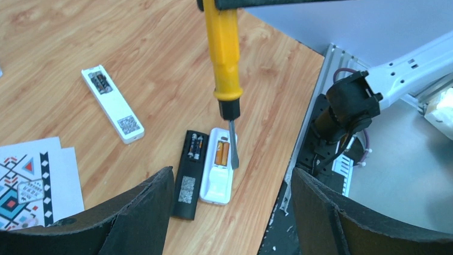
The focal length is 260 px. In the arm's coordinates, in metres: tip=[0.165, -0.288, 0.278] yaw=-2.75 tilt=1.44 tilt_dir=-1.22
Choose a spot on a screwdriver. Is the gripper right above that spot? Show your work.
Screwdriver: pixel (220, 18)
Spot straight below the gripper: (183, 247)
Gap right in the image ≈ -0.021 m, after correcting for the viewing angle (in raw pixels, the point is right of the landing spot)
Gap up in the image ≈ 0.062 m
Image right, in the arm's axes = (cos(yaw), sin(yaw)) = (cos(-2.75), sin(-2.75)) = (-0.924, -0.382)
Image up, in the arm's axes = (-sin(yaw), cos(yaw)) = (0.382, -0.924)
Move = gap right × image right + gap up × image up = -0.021 × (-0.924, -0.382) + 0.062 × (0.382, -0.924) = (0.043, -0.049) m
Target = tip + move = (0.165, -0.288) + (0.043, -0.049) = (0.208, -0.337) m
Distance to move = √(0.043² + (-0.049)²) = 0.065 m
Lined up (within 0.02 m)? 0.065 ≥ 0.02, so no
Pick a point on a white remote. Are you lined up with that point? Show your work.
White remote: pixel (120, 115)
Spot straight below the gripper: (183, 247)
Gap right in the image ≈ -0.121 m
Gap up in the image ≈ 0.185 m
Image right, in the arm's axes = (cos(yaw), sin(yaw)) = (cos(-2.75), sin(-2.75)) = (-0.924, -0.382)
Image up, in the arm's axes = (-sin(yaw), cos(yaw)) = (0.382, -0.924)
Move = gap right × image right + gap up × image up = -0.121 × (-0.924, -0.382) + 0.185 × (0.382, -0.924) = (0.182, -0.125) m
Target = tip + move = (0.165, -0.288) + (0.182, -0.125) = (0.347, -0.413) m
Distance to move = √(0.182² + (-0.125)²) = 0.221 m
Lined up (within 0.02 m)? 0.221 ≥ 0.02, so no
